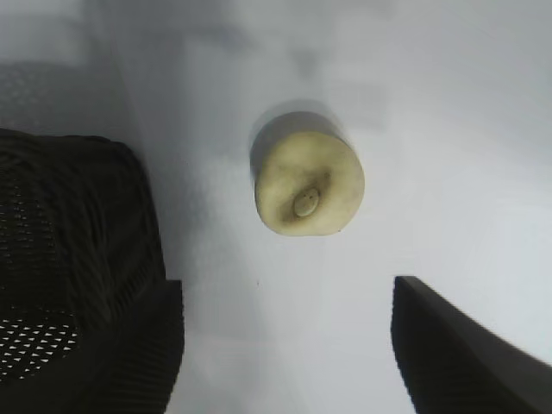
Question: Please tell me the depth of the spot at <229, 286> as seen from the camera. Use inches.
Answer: 11.6 in

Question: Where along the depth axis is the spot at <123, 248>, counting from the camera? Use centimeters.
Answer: 23.1 cm

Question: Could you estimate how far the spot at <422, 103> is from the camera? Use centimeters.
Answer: 24.0 cm

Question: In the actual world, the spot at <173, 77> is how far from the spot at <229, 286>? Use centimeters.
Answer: 13.8 cm

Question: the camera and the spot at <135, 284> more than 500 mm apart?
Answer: no

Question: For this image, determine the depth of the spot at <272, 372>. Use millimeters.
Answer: 304 mm

